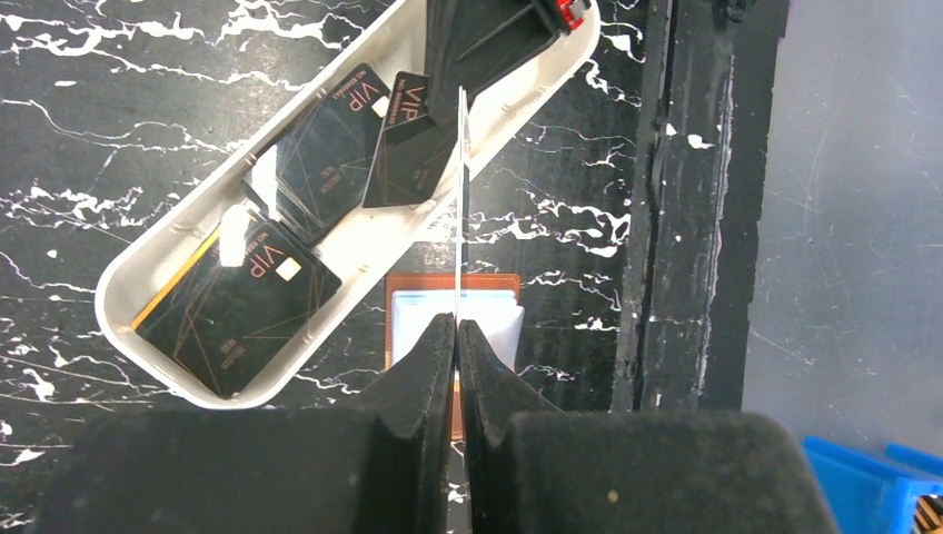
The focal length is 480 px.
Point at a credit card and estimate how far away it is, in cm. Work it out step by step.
Position in the image: (250, 288)
Edge pixels: (181, 365), (292, 242)
Size in the image = √((292 − 181)² + (365 − 242)²) = 166 px
True size ≈ 8.6 cm
Depth = focal length × true size ÷ size in the image = 480 × 8.6 ÷ 166 = 24.9 cm
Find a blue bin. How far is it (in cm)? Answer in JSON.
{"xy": [872, 484], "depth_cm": 41.9}
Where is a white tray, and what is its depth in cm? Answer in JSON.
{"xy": [384, 228], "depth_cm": 35.0}
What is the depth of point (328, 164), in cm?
27.9
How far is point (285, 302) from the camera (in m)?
0.265
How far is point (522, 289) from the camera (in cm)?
39.0
